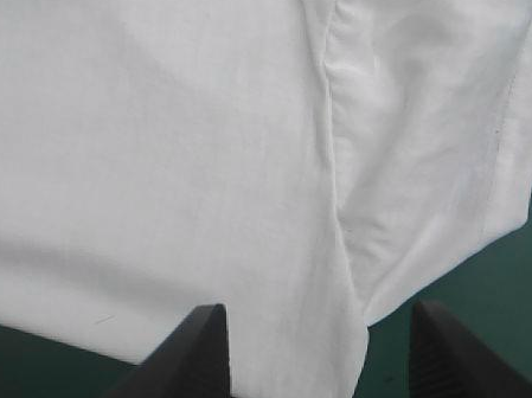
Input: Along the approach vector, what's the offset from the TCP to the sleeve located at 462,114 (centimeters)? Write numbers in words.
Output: Sixteen centimetres.
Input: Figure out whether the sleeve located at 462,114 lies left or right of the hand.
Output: Right.
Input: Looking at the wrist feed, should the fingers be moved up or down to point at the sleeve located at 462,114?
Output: Up.
